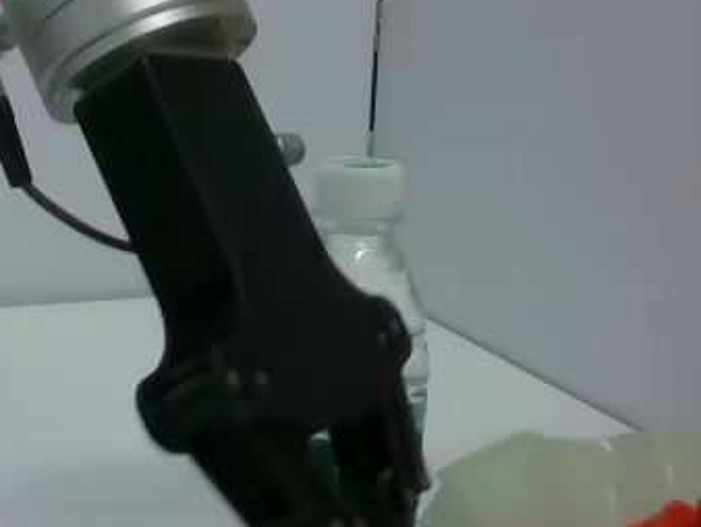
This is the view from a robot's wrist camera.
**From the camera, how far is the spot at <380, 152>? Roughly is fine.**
0.96 m

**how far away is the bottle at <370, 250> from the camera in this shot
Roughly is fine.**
0.45 m

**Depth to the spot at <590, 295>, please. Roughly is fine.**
0.75 m

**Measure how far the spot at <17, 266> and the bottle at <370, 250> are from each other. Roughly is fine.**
0.50 m

